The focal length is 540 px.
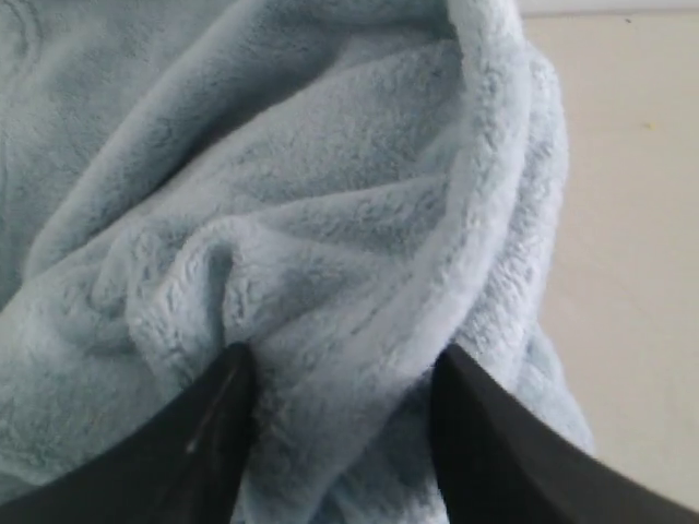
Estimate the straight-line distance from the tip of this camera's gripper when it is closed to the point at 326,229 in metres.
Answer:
0.034

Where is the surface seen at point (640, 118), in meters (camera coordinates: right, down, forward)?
(0.109, -0.045, 0.202)

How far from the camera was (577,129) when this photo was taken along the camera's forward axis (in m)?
0.202

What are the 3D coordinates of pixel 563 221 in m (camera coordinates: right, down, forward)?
(0.076, -0.006, 0.191)

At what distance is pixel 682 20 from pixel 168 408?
23.7cm

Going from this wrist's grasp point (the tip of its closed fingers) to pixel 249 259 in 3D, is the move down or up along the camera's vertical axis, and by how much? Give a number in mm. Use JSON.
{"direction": "up", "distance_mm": 27}

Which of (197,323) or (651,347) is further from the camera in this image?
(651,347)

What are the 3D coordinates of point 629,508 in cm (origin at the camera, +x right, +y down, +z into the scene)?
(3.3, 3.1, 6.3)

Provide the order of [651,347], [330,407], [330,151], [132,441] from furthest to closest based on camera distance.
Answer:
[651,347], [330,151], [330,407], [132,441]

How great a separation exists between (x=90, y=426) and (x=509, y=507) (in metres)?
0.096

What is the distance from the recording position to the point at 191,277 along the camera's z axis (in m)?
0.119

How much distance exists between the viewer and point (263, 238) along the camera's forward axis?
12.2cm

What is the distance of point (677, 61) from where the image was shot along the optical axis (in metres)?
0.210

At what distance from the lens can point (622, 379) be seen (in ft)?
0.564

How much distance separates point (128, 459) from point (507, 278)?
0.077m

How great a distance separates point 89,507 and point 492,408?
0.059 meters

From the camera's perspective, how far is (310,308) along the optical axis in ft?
0.379

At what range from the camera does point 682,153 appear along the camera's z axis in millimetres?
197

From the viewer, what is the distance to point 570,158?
0.198 metres

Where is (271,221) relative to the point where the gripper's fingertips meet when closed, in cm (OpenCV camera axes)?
(-1.7, -3.6, 0.6)

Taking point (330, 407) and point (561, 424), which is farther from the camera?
point (561, 424)

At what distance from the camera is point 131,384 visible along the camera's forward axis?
0.127 m

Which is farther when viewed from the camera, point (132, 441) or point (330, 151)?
point (330, 151)

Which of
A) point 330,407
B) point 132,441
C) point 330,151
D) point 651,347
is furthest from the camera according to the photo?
point 651,347

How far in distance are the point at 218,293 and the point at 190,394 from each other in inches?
1.31

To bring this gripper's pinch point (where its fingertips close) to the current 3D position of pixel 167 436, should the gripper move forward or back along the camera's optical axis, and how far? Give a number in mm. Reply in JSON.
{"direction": "back", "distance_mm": 42}

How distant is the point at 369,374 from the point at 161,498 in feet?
0.153
